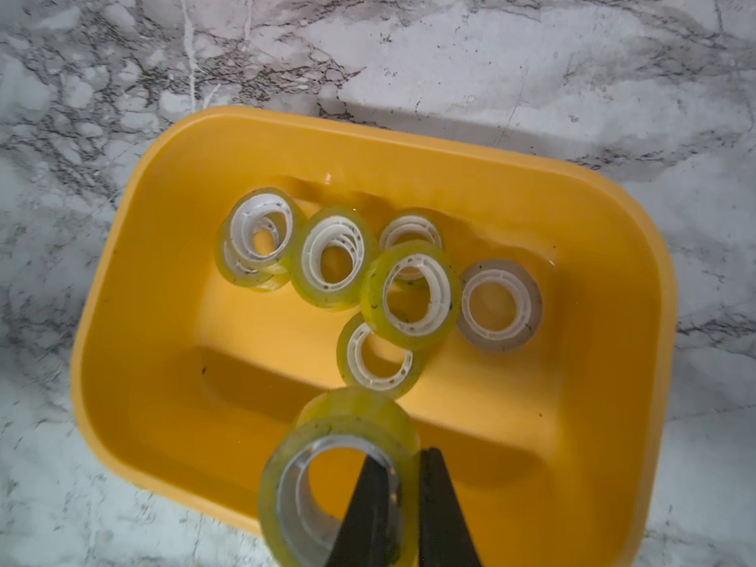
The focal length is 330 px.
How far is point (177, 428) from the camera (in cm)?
17.4
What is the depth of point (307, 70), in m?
0.236
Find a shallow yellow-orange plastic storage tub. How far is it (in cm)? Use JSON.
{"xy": [202, 360], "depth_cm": 20.9}
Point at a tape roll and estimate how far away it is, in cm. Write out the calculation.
Position in the image: (503, 272)
Opposite edges: (497, 350), (506, 259)
Size in pixels = sqrt((506 - 497)^2 + (350 - 259)^2) = 91 px
Actual size: about 4.5 cm
Depth = focal length * actual size / size in pixels = 330 * 4.5 / 91 = 16.3 cm
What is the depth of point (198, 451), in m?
0.162
